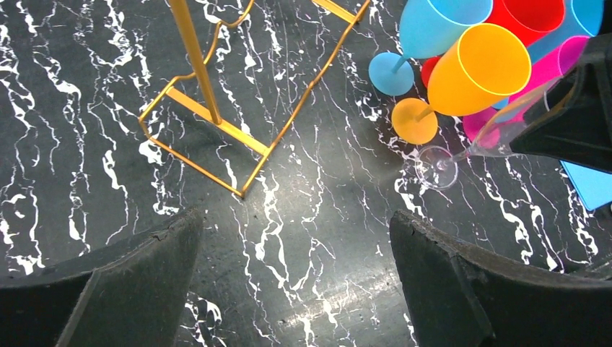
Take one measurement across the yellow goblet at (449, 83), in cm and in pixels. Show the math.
Physical size ≈ 18.1 cm
Edge pixels: (392, 115), (522, 44)
Apparent size = √((522 - 392)² + (115 - 44)²) = 148 px
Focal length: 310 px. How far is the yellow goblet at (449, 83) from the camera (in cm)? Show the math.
Distance from the camera = focal length × physical size / apparent size = 310 × 18.1 / 148 = 37.9 cm
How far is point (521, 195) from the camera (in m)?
0.475
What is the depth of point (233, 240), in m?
0.398
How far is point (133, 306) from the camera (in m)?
0.089
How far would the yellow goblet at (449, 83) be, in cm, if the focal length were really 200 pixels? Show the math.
Distance from the camera = focal length × physical size / apparent size = 200 × 18.1 / 148 = 24.5 cm
